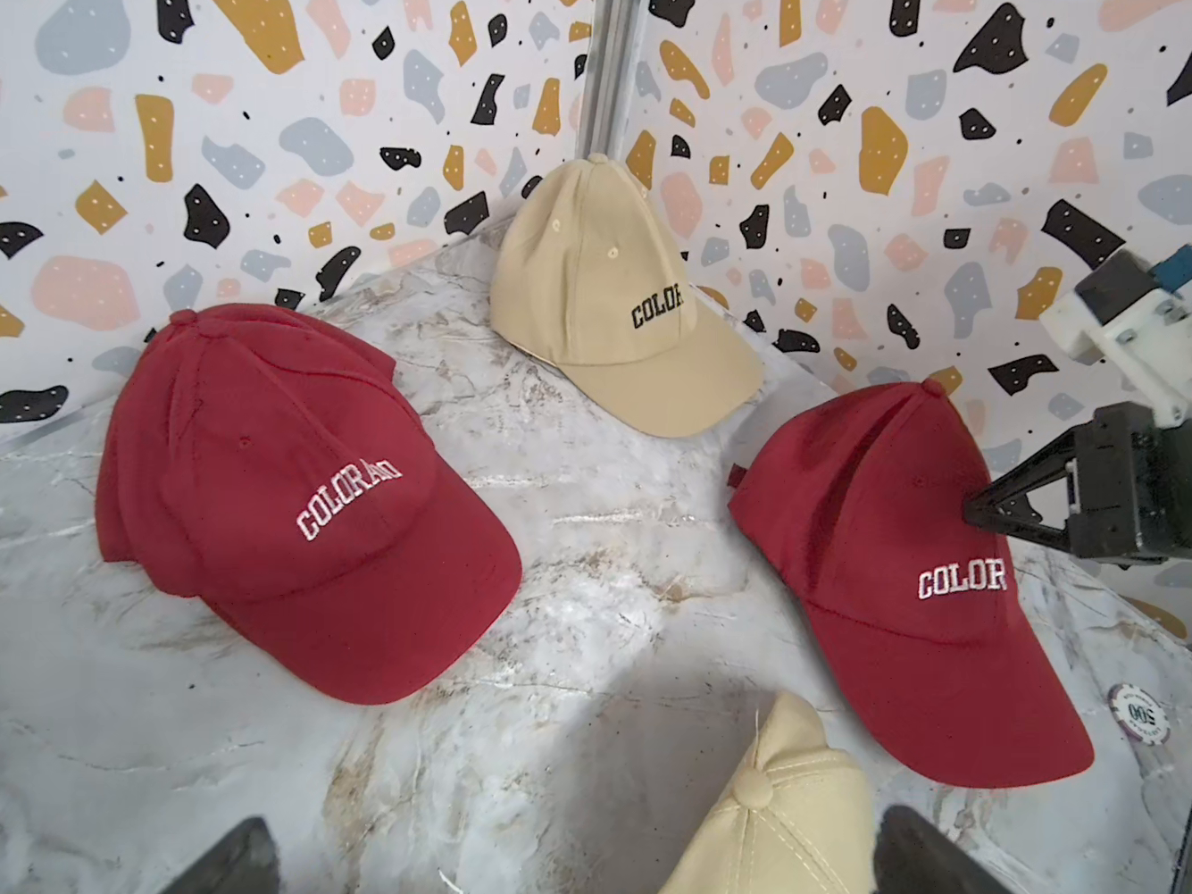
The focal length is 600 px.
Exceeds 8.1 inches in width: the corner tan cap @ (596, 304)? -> No.
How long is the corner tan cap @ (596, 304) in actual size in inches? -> 8.8 inches.
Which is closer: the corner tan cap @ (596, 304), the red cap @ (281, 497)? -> The red cap is closer to the camera.
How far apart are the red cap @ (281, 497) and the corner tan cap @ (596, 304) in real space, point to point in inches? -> 11.2 inches
